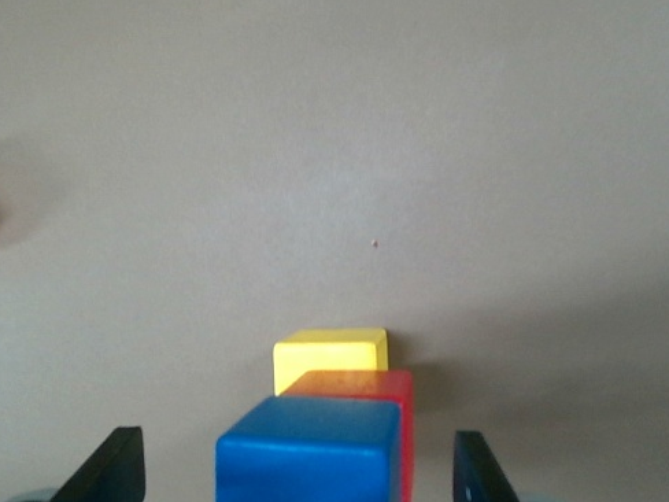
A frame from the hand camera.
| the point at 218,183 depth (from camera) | 31.1cm |
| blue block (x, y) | 309,497 |
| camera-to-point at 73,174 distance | 33.2cm |
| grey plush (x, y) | Not in the image |
